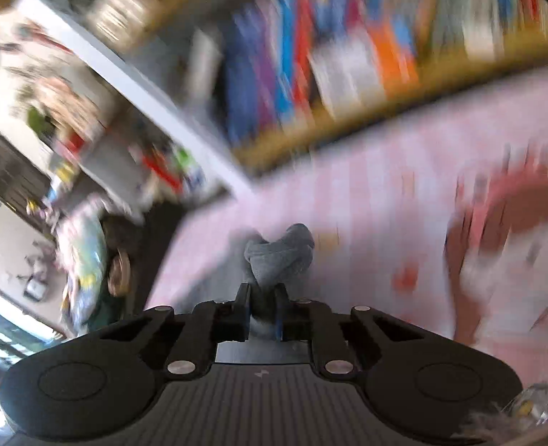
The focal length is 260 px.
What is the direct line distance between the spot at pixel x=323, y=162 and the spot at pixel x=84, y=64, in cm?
Around 42.6 cm.
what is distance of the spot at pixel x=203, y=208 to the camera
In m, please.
Around 0.508 m.
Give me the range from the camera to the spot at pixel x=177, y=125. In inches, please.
Around 15.6 in.
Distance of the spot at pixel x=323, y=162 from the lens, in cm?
Around 38.2 cm.
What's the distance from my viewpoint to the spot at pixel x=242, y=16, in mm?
Around 326 mm.
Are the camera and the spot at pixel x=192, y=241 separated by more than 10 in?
Yep.
